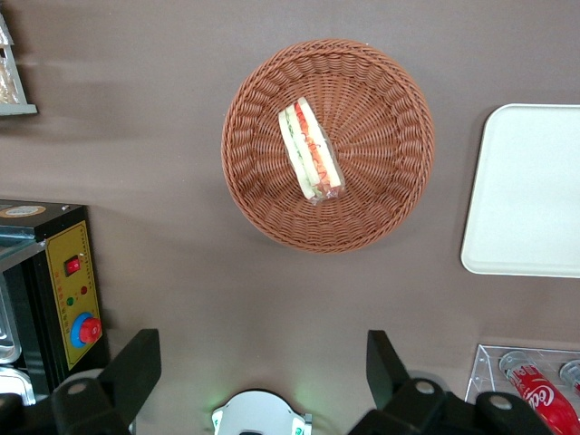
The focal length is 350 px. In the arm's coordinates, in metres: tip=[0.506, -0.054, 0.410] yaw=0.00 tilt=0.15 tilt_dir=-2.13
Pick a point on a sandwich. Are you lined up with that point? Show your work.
Sandwich: at (309, 152)
Spot straight below the gripper: (303, 180)
Gap right in the picture ≈ 0.012 m
Gap up in the picture ≈ 0.052 m
Picture right, in the arm's axes = (cos(yaw), sin(yaw)) = (cos(0.00), sin(0.00)) = (1.000, 0.000)
Picture up, in the arm's axes = (-sin(yaw), cos(yaw)) = (0.000, 1.000)
Move = gap right × picture right + gap up × picture up = 0.012 × (1.000, 0.000) + 0.052 × (0.000, 1.000) = (0.012, 0.052) m
Goal = tip + move = (0.506, -0.054) + (0.012, 0.052) = (0.518, -0.002) m
Length of the move = √(0.012² + 0.052²) = 0.053 m
Lined up (within 0.02 m)? 0.053 ≥ 0.02, so no
